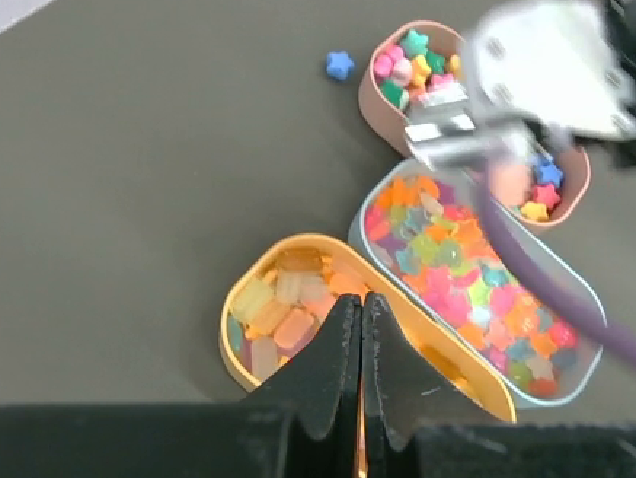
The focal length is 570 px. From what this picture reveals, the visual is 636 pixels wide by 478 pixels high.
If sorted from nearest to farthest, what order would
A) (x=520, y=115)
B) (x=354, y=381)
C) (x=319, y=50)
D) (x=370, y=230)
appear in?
(x=354, y=381), (x=520, y=115), (x=370, y=230), (x=319, y=50)

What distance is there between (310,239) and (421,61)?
18.2 centimetres

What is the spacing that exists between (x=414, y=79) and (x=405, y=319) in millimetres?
190

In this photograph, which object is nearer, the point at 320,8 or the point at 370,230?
the point at 370,230

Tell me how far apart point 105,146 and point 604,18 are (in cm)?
31.1

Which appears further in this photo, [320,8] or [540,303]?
[320,8]

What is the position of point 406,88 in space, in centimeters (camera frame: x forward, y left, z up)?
(44.2, -7.0, 11.8)

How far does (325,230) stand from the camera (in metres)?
0.407

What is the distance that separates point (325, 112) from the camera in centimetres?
44.3

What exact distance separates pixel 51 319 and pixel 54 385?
0.126 feet

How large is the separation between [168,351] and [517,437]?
1.121ft

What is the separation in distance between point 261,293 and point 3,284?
5.95 inches

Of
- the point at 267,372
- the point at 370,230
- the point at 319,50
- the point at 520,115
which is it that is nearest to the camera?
the point at 520,115

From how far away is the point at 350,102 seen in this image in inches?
17.82

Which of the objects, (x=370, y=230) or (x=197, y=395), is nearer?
(x=197, y=395)

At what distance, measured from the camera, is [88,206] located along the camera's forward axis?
375 mm

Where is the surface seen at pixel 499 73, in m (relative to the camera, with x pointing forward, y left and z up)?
(0.240, -0.079, 0.071)

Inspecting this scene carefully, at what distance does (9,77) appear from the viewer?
1.297 ft

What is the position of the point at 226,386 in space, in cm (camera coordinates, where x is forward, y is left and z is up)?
(35.3, 5.6, -9.0)

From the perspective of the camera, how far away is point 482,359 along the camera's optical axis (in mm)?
350

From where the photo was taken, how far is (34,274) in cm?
35.2

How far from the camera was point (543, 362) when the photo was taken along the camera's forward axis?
391mm

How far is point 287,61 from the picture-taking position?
45.3 cm
